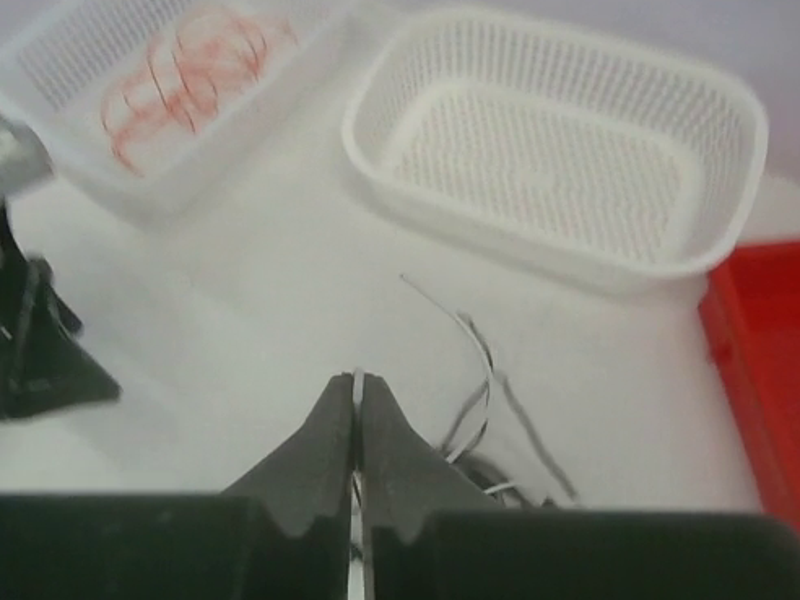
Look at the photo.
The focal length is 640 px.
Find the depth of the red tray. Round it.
0.56 m
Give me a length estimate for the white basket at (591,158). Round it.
0.36 m
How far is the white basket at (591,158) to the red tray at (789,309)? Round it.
0.23 m
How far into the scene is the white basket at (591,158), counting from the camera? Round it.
0.65 m
